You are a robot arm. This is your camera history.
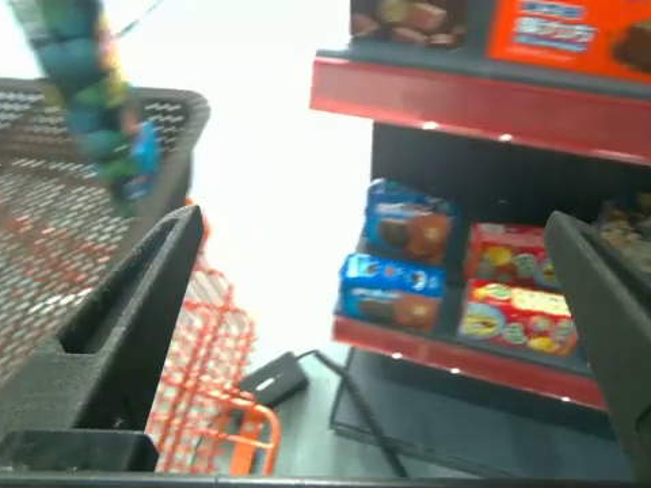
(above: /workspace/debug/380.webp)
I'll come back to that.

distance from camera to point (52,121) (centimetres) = 45.3
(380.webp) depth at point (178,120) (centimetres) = 42.1
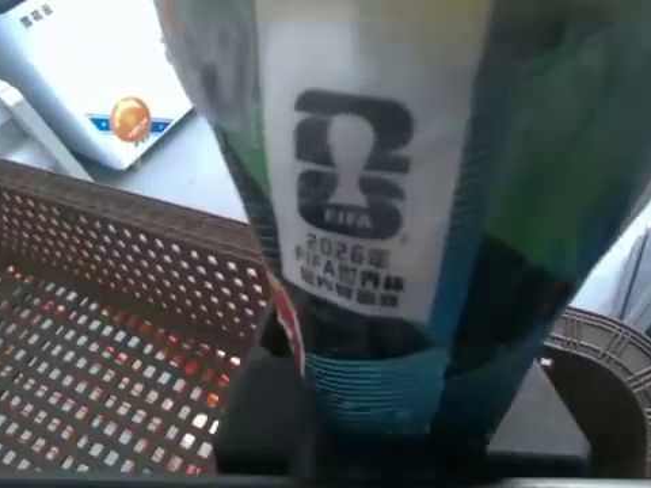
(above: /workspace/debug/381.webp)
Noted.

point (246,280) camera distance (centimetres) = 22.2
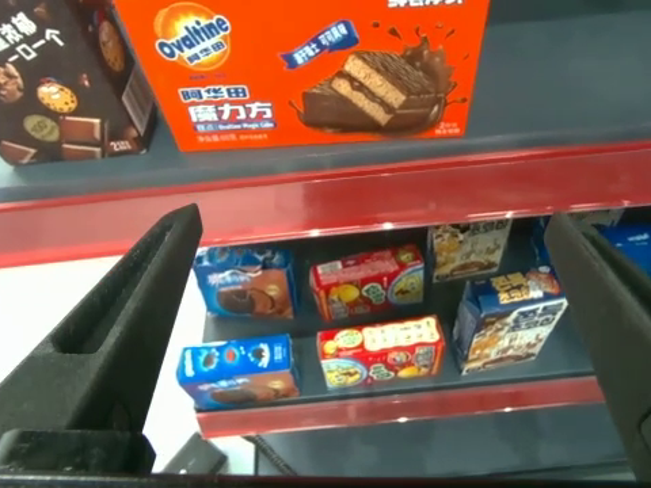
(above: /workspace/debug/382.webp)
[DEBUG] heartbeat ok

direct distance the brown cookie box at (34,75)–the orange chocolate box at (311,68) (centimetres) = 13.8
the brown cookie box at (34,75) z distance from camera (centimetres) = 22.2
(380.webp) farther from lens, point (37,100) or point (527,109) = point (37,100)
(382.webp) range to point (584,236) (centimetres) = 10.8
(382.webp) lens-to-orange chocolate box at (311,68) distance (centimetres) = 21.7
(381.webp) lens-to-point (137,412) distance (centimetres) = 25.8
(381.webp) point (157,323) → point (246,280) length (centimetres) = 10.1
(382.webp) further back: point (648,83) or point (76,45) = point (648,83)
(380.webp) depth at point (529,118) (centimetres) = 26.2
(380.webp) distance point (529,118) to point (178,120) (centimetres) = 30.9
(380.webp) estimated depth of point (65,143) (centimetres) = 46.6
